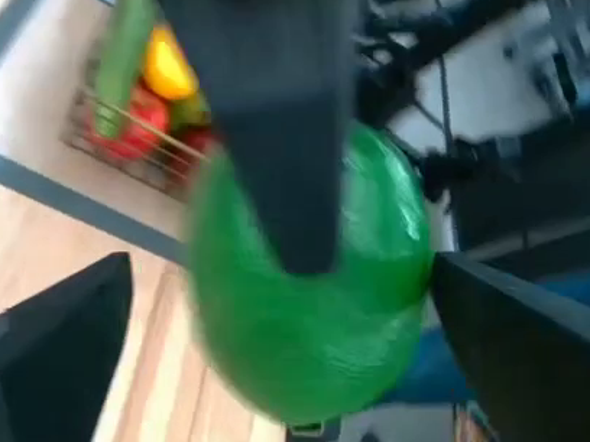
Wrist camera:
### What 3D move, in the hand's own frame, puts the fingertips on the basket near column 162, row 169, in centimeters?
9.4 centimetres to the left, then 9.8 centimetres down, then 39.3 centimetres forward.

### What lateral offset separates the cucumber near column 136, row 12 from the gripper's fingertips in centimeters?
10.0 centimetres to the left.

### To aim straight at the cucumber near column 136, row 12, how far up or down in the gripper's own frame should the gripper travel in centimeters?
6.3 centimetres up.

